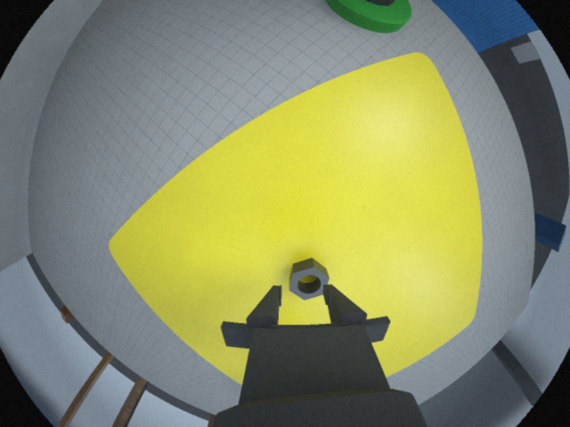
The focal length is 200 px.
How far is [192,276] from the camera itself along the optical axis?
18.1 centimetres

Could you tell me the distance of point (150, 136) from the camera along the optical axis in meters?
0.145

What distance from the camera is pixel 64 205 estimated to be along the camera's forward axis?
16.5 cm

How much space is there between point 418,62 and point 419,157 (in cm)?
10.0

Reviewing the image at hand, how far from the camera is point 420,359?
236 mm

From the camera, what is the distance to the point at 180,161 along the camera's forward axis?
15.2 centimetres

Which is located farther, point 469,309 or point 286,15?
point 469,309

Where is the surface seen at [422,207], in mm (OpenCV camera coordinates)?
(134, -6, 158)

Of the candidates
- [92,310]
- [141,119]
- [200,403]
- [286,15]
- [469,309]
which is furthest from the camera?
[200,403]

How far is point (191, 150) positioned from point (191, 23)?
0.463ft

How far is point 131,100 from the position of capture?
133 millimetres

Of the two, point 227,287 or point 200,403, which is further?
point 200,403

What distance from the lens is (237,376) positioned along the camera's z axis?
236mm

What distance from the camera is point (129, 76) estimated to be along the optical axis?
0.411ft

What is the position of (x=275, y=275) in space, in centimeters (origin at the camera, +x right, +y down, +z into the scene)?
(-0.9, 5.8, 17.8)

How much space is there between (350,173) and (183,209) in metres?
0.150

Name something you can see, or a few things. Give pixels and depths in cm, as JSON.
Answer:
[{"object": "nut", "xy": [311, 286], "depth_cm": 17.2}]

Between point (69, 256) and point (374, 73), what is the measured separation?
1.687ft
